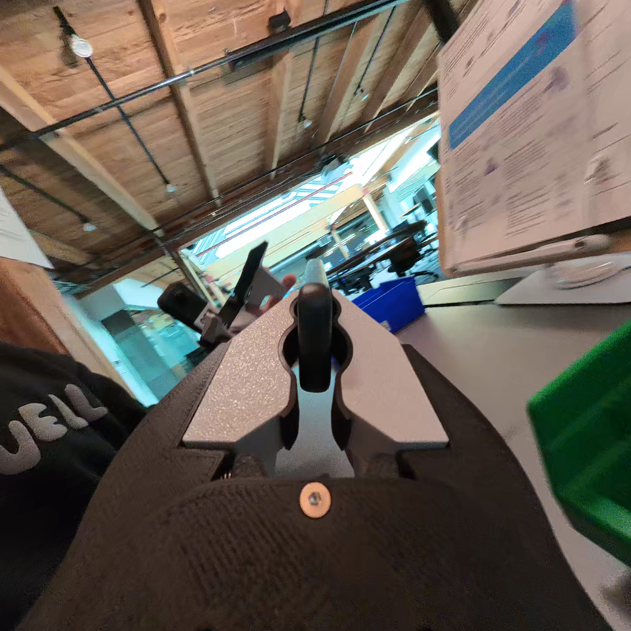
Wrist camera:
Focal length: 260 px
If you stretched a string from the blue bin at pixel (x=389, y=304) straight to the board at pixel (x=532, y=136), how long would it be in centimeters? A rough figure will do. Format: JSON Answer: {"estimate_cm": 39}
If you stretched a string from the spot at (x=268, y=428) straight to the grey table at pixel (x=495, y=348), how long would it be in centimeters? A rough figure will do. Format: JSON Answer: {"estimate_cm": 43}
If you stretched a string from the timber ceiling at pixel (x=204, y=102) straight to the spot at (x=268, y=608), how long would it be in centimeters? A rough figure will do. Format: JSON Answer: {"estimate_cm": 435}
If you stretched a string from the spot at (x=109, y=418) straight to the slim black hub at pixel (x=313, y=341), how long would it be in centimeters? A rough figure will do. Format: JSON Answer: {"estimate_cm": 39}
